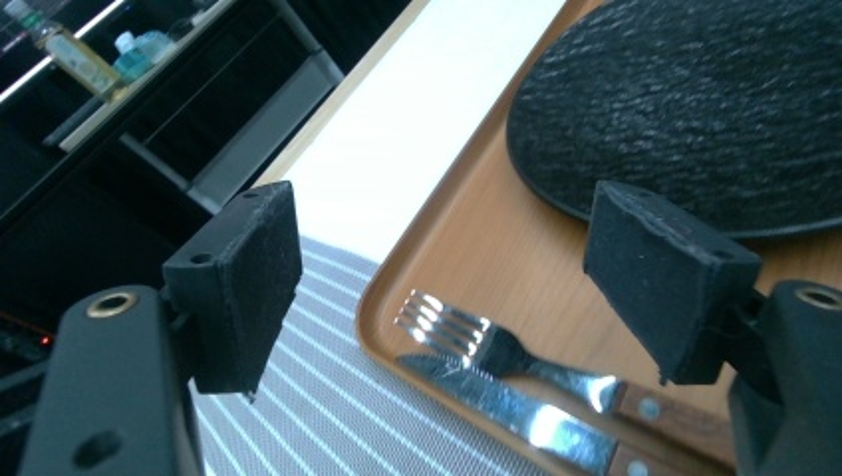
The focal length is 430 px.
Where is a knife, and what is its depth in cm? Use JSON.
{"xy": [537, 421], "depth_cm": 16.4}
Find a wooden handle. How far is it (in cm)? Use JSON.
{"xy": [680, 421], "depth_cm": 13.1}
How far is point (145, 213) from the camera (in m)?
1.488
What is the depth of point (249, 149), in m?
1.713
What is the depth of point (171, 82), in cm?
104.4
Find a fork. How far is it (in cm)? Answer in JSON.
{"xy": [459, 334], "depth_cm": 20.6}
